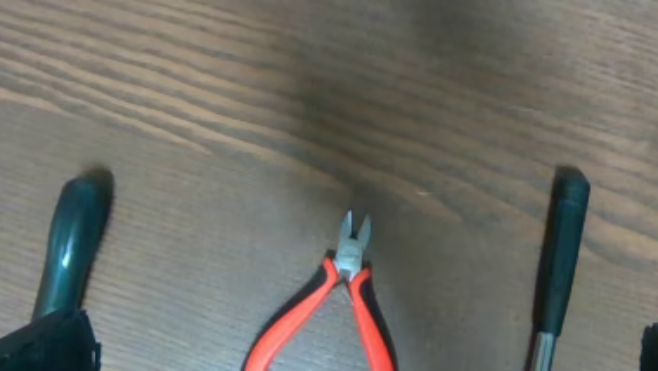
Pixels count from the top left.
**If the curved black-and-red handle near column 291, row 318 and the black handle near column 568, row 186 traded places, would the black handle near column 568, row 186 end up to the right or left of the curved black-and-red handle near column 291, row 318?**
left

**When the black handle near column 568, row 186 is spotted before the curved black-and-red handle near column 291, row 318 during a straight side-to-side glance across the photo, toward which side, right or left, is the glance moving?**
left

